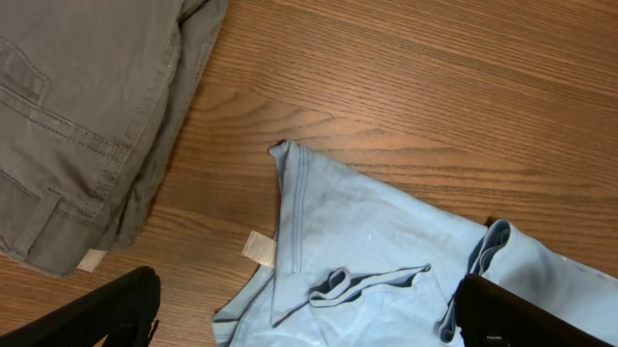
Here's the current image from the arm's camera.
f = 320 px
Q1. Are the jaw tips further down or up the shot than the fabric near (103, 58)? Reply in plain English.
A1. The jaw tips are further down in the shot.

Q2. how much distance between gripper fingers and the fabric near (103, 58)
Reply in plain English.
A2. The gap from the gripper tips to the fabric near (103, 58) is around 19.6 cm.

